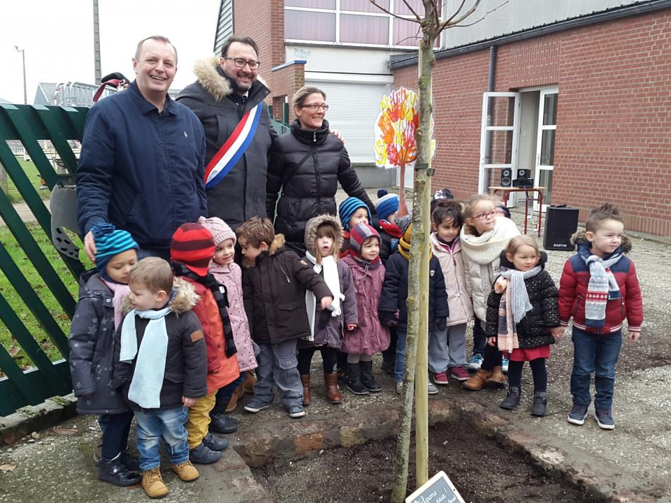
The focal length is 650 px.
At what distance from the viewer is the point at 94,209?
3128mm

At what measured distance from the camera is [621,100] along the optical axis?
10800 mm

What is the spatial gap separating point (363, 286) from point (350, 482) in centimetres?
135

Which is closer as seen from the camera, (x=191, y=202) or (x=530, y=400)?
(x=191, y=202)

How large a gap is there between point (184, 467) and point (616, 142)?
9.95 metres

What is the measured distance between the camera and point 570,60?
1193cm

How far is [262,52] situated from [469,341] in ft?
56.8

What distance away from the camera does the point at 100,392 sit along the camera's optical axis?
304cm

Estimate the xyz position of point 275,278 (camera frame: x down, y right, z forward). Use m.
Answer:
(0.16, -0.36, 3.94)

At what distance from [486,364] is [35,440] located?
2838mm

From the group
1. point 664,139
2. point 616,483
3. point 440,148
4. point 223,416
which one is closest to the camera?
point 616,483

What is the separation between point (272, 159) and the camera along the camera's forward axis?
435cm

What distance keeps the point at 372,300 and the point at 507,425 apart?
116cm

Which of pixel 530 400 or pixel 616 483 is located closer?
pixel 616 483

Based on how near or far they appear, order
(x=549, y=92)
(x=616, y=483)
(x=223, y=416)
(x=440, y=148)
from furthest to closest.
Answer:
(x=440, y=148), (x=549, y=92), (x=223, y=416), (x=616, y=483)

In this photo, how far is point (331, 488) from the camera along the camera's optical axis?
11.0 ft

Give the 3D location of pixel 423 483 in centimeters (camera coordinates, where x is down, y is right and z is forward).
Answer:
(107, 40, 299)

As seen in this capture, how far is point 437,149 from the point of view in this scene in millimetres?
16219

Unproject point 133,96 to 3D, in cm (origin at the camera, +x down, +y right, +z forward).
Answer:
(-78, -101, 329)

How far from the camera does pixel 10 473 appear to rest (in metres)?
3.25

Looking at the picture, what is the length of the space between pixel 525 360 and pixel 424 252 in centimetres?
158

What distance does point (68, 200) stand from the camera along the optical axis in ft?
11.4

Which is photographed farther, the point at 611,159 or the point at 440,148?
the point at 440,148
